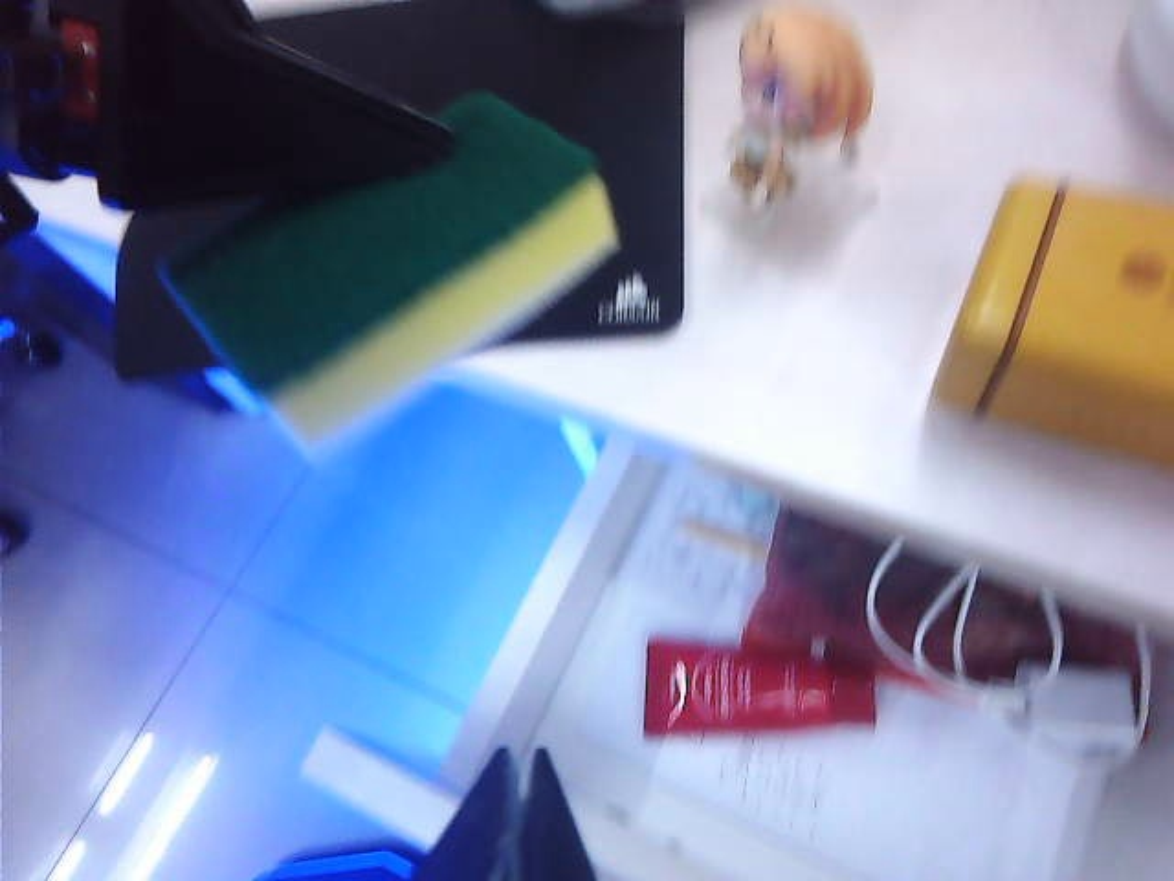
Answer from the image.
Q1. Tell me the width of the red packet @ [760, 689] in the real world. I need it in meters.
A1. 0.041 m.

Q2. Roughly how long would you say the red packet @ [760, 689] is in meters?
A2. 0.120 m.

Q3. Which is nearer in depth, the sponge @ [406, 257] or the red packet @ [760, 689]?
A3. The sponge.

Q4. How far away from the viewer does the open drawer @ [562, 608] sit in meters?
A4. 0.450 m.

